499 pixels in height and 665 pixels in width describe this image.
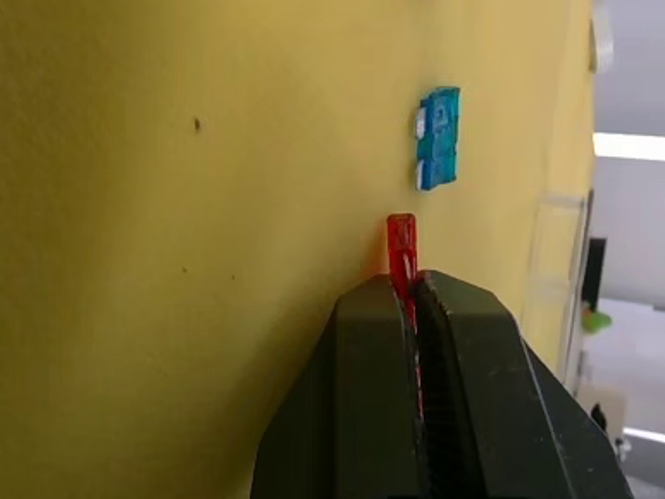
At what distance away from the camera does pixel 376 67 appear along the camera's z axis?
0.326 feet

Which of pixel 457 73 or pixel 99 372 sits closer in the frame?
pixel 99 372

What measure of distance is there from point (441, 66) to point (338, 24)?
0.048 meters

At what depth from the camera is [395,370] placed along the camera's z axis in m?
0.072

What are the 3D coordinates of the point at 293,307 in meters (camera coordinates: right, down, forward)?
(-0.005, 0.007, 0.083)

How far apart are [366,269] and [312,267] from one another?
19mm

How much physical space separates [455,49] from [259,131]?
7.7cm

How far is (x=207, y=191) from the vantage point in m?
0.066

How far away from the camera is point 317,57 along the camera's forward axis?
82 millimetres

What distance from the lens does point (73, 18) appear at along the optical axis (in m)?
0.048

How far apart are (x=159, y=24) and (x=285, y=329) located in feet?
0.130

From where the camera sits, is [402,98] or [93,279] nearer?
[93,279]

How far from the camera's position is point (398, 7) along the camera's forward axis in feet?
0.345

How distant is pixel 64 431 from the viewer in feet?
0.180

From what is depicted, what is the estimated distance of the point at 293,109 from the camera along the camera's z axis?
0.258 ft

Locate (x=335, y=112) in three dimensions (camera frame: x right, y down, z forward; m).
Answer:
(0.000, -0.018, 0.088)

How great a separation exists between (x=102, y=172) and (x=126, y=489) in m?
0.029

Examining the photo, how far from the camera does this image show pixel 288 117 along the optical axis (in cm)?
7.8

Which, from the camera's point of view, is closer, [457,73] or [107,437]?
[107,437]

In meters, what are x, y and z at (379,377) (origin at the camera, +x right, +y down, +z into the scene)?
(0.005, 0.013, 0.072)
